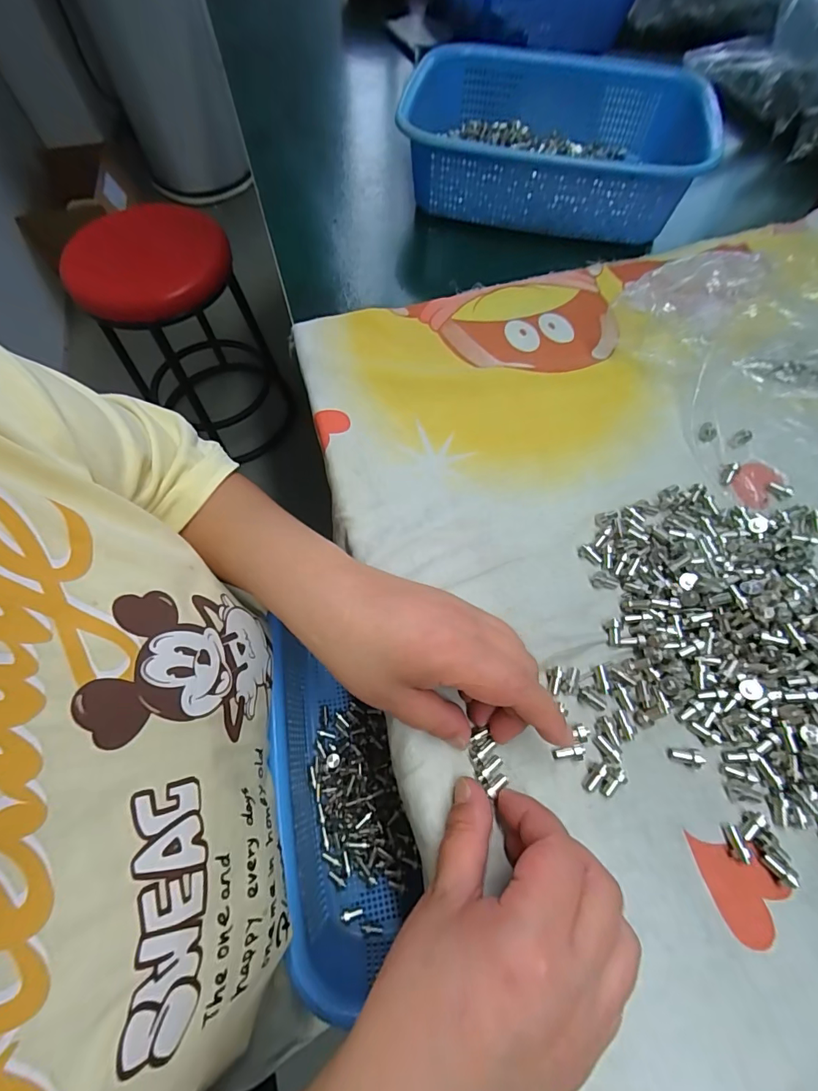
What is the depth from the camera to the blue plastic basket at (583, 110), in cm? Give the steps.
Opposite edges: (396, 118), (721, 156)
True size parallel to the image plane ≈ 32.0 cm
Size in pixels = √((721 - 396)² + (156 - 118)²) = 327 px
Focal length ≈ 440 px
Distance from the camera = focal length · true size / size in pixels = 440 · 32.0 / 327 = 43.1 cm
